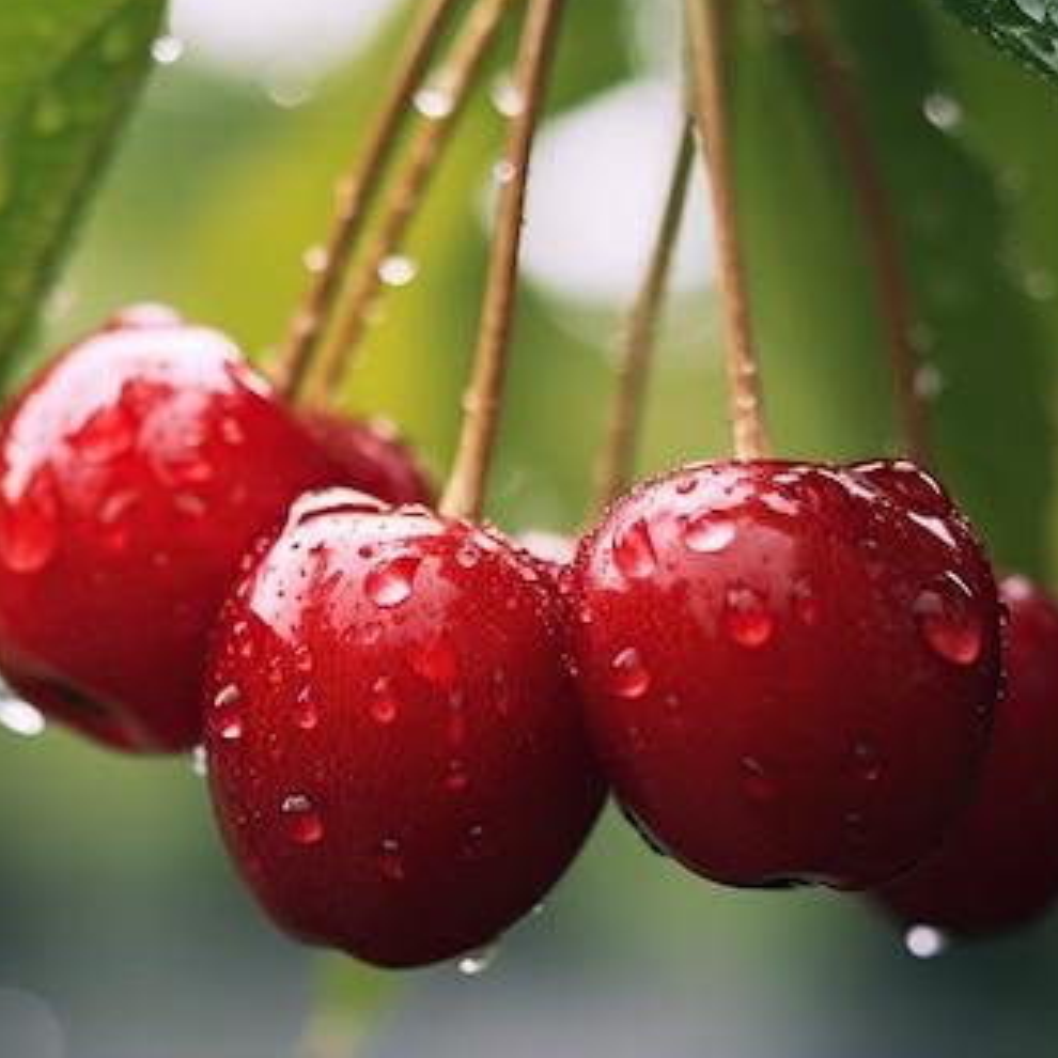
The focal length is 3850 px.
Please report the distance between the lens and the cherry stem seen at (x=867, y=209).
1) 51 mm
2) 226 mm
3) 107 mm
2)
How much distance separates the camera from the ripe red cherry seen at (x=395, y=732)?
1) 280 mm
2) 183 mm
2)
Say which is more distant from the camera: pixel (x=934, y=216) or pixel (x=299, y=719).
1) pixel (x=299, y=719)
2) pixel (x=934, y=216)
2)
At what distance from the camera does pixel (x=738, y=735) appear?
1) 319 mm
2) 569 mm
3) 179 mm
3)
